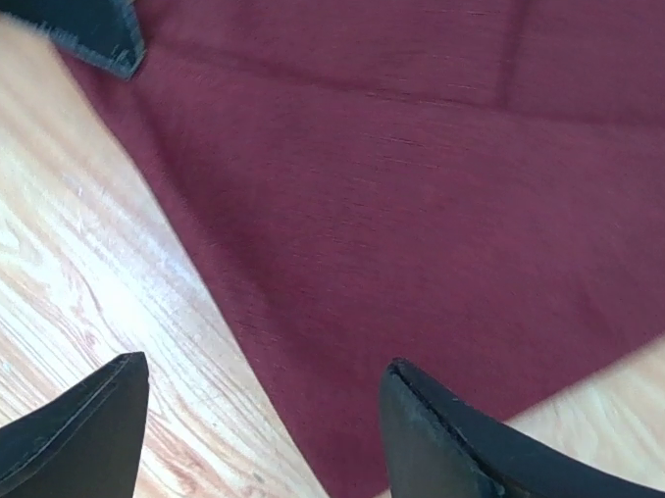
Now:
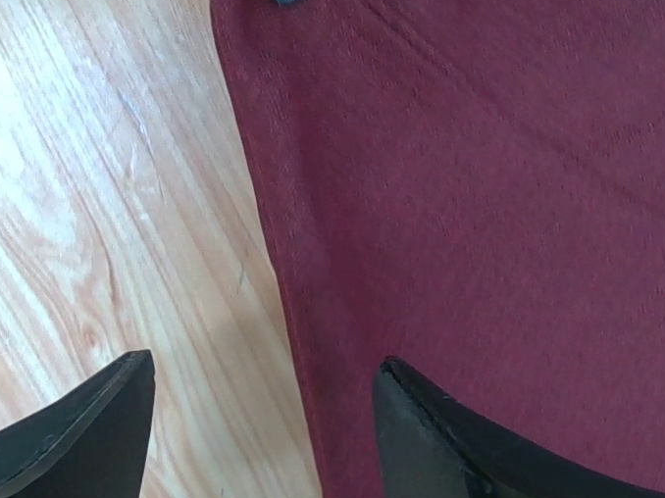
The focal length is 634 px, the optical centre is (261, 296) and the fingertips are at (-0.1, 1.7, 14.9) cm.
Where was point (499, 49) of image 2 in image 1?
[289, 41]
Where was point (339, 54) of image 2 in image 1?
[179, 91]
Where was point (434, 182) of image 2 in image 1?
[278, 146]
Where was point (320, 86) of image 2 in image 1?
[174, 116]
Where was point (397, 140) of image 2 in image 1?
[240, 129]
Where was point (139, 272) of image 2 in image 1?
[108, 284]
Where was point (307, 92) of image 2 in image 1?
[165, 123]
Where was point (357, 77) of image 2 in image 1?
[196, 100]
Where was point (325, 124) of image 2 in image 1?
[186, 138]
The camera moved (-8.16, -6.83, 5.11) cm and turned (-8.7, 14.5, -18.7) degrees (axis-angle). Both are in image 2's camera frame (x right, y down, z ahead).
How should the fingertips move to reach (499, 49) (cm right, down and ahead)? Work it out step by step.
In image 1: (289, 41)
Lens distortion: small
Corrected for the turn = (289, 41) rotated by (8.7, -14.5, 18.7) degrees = (230, -81)
Shift in x = 230 - 499 = -269 px
Pixels from centre = 230 - 261 = -31 px
Depth = (focal length × move right - pixels from centre × move ahead) / shift = (634 × (-8.16) - (-31) × 5.11) / (-269) = (-5173.44 - (-158.41)) / (-269) = -5015.03 / (-269) = 18.6 cm
Right of the camera = (x - centre x) × depth / focal length = (499 - 261) × 18.6 / 634 = 7.0 cm
Down from the camera = (y - centre y) × depth / focal length = (49 - 296) × 18.6 / 634 = -7.2 cm
From the fingertips = (right, down, depth) - fingertips = (7.0, -7.2, 18.6) - (-0.1, 1.7, 14.9) = (7.1, -8.9, 3.7) cm
Between the fingers? no
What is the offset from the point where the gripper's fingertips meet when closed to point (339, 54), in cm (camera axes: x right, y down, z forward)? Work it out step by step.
In image 1: (179, 91)
Lens distortion: small
Corrected for the turn = (179, 91) rotated by (8.7, -14.5, 18.7) degrees = (96, -82)
Shift in x = 96 - 339 = -243 px
Pixels from centre = 96 - 261 = -165 px
Depth = (focal length × move right - pixels from centre × move ahead) / shift = (634 × (-8.16) - (-165) × 5.11) / (-243) = (-5173.44 - (-843.15)) / (-243) = -4330.29 / (-243) = 17.8 cm
Right of the camera = (x - centre x) × depth / focal length = (339 - 261) × 17.8 / 634 = 2.2 cm
Down from the camera = (y - centre y) × depth / focal length = (54 - 296) × 17.8 / 634 = -6.8 cm
From the fingertips = (right, down, depth) - fingertips = (2.2, -6.8, 17.8) - (-0.1, 1.7, 14.9) = (2.3, -8.5, 2.9) cm
Between the fingers? no
